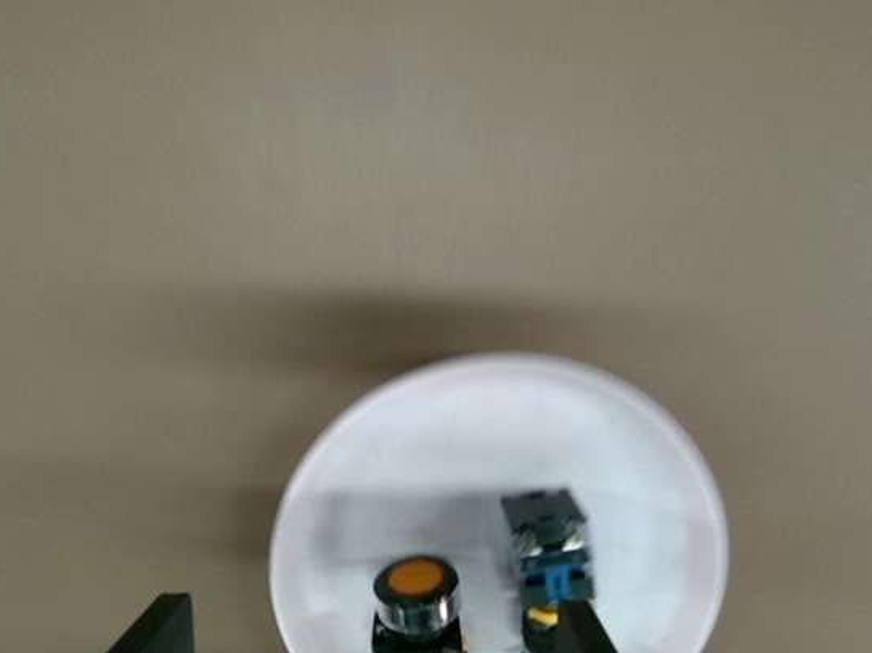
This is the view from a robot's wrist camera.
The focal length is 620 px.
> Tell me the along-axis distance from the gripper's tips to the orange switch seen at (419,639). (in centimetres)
approx. 7.0 centimetres
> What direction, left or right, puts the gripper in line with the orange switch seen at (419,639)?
right
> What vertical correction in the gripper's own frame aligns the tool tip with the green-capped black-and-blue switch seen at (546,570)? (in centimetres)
down 2.1 centimetres
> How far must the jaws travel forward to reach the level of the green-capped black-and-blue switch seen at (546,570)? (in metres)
approx. 0.076 metres
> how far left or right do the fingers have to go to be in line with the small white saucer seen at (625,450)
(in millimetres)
right 99 millimetres
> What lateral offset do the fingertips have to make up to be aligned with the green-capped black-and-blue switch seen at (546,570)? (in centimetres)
right 6.0 centimetres
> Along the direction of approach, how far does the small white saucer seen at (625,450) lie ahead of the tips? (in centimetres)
approx. 10.3 centimetres
